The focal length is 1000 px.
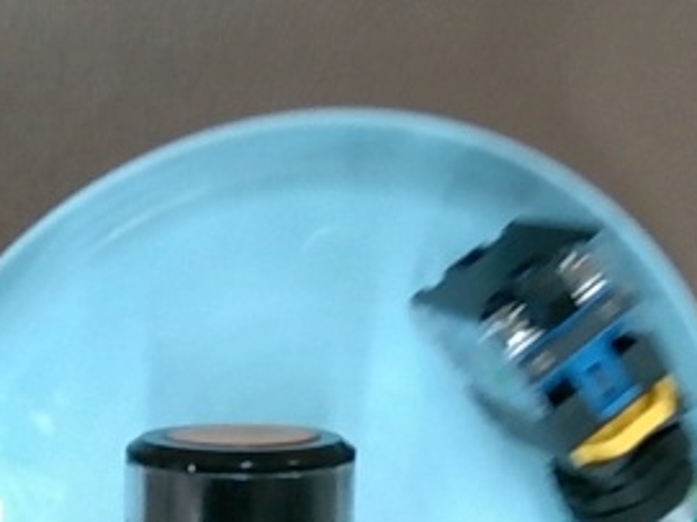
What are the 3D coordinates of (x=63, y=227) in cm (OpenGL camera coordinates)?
(-5.3, 0.6, -18.3)

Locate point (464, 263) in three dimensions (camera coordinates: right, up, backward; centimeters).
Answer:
(2.3, -0.1, -20.7)

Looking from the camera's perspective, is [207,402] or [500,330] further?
[207,402]

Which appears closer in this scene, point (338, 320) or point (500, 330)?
point (500, 330)

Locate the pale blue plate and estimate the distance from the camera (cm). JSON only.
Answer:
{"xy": [245, 245], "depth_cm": 20.2}

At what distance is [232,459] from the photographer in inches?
5.46

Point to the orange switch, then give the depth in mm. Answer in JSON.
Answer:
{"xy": [237, 513], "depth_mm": 136}

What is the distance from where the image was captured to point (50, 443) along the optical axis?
0.197 metres

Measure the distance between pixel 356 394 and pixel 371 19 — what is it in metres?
0.078

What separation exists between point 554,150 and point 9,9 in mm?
115

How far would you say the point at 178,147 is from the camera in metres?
0.184

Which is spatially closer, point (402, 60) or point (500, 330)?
point (500, 330)

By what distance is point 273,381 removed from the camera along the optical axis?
208 mm

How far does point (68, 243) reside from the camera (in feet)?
0.611

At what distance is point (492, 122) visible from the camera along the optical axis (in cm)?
21.5

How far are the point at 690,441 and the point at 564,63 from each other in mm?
84

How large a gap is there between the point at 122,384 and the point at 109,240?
0.099ft

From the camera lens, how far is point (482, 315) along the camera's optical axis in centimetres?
18.5

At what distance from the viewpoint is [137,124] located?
0.644 ft
